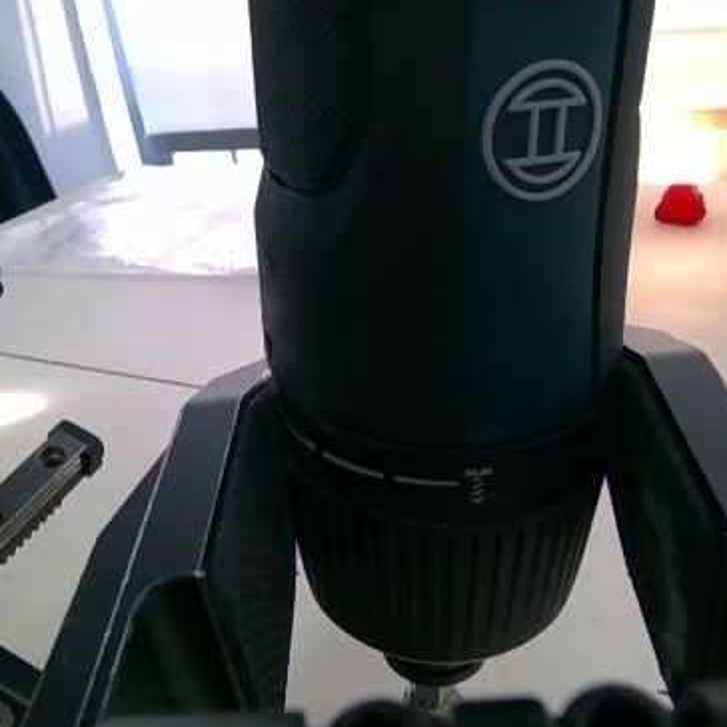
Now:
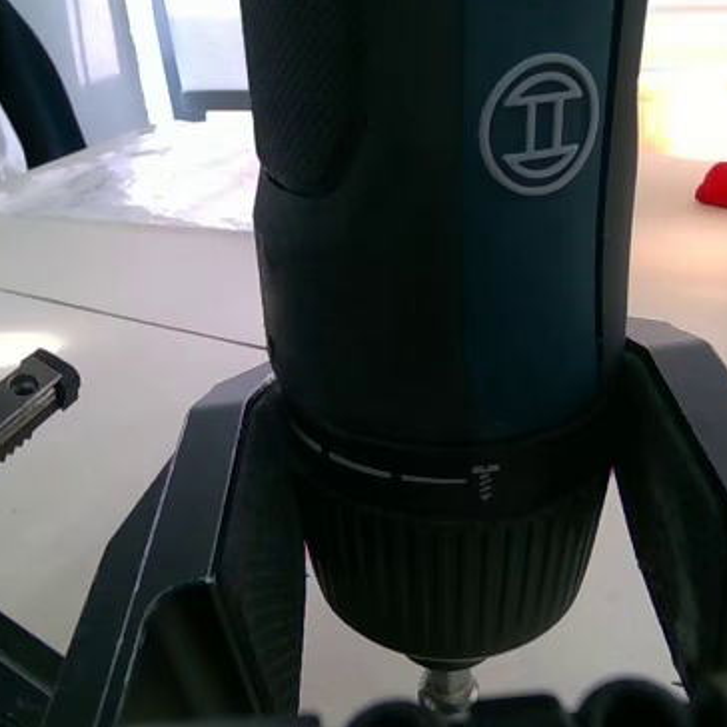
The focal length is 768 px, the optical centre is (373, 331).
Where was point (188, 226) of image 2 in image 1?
[165, 275]
